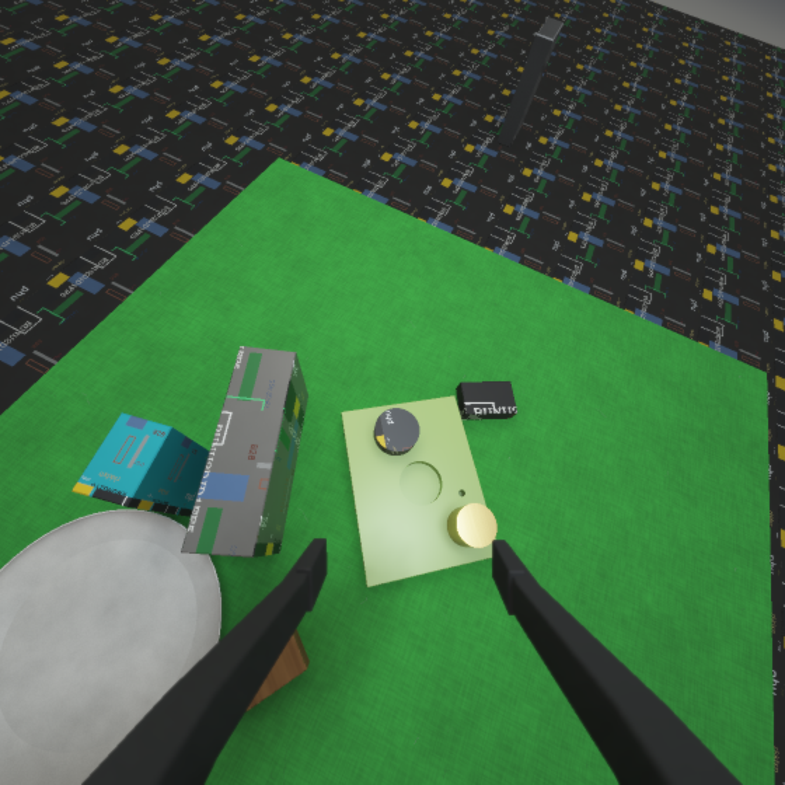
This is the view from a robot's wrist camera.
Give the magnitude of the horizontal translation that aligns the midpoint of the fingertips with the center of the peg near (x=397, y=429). approx. 0.106 metres
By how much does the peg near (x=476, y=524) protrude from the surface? approx. 0.032 metres
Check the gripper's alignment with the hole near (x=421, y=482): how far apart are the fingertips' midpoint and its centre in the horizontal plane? approx. 0.071 metres
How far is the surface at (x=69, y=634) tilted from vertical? approx. 90°
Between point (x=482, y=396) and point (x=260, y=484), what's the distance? approx. 0.238 metres
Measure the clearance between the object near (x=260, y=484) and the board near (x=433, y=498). approx. 0.038 metres
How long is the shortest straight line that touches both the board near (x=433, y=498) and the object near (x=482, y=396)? approx. 0.005 metres
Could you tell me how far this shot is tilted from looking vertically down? approx. 24°
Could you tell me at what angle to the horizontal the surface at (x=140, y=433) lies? approx. 0°
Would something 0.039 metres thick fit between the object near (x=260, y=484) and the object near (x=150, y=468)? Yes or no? no
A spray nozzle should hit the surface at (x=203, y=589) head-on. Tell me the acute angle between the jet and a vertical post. approx. 22°
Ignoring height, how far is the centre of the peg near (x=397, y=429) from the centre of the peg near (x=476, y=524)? approx. 0.108 metres
